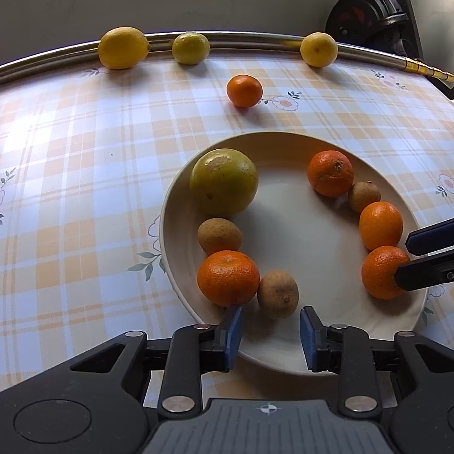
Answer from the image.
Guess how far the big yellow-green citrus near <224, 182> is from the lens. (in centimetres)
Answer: Close to 19 centimetres.
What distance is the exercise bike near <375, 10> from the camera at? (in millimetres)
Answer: 948 millimetres or so.
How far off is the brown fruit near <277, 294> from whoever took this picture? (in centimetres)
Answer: Looks like 17 centimetres.
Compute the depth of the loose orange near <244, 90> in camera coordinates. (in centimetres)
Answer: 29 centimetres from the camera.
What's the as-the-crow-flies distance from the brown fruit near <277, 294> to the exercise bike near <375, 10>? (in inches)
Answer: About 51 inches, straight-line.
